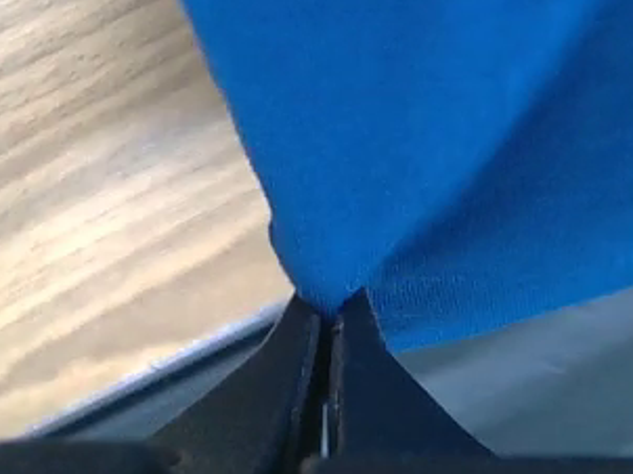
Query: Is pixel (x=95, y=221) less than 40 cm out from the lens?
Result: yes
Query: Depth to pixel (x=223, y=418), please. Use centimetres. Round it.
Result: approx. 9 cm
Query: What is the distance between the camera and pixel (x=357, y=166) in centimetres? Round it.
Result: approx. 17 cm
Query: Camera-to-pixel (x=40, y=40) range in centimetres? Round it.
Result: approx. 18 cm
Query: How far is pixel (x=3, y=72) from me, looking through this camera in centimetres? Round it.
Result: approx. 18 cm
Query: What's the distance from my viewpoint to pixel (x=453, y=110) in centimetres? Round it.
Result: approx. 17 cm
